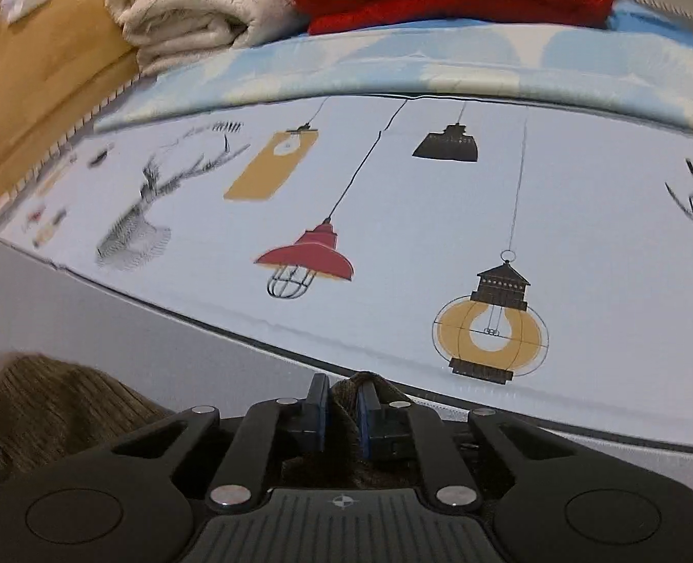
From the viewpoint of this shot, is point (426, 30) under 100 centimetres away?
Yes.
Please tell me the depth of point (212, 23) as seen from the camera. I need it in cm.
66.3 centimetres.
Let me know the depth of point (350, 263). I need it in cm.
26.0 centimetres.
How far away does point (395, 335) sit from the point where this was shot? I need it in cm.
21.6 centimetres.
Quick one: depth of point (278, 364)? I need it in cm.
22.3 centimetres.
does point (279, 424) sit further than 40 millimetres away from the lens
Yes.
